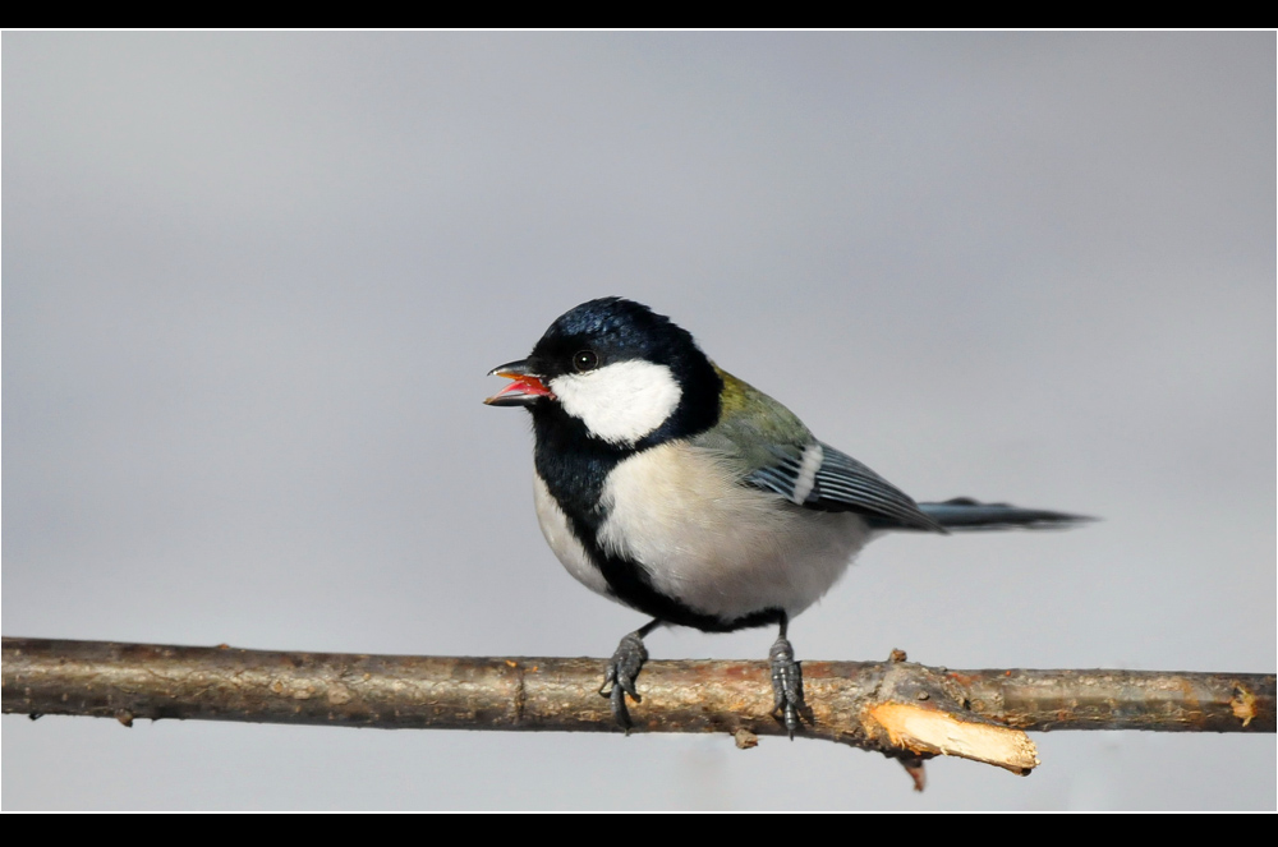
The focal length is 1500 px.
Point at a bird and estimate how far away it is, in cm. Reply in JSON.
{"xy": [699, 491], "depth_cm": 29.7}
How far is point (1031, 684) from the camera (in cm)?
28.3
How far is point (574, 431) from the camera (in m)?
0.30
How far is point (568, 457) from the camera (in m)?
0.30
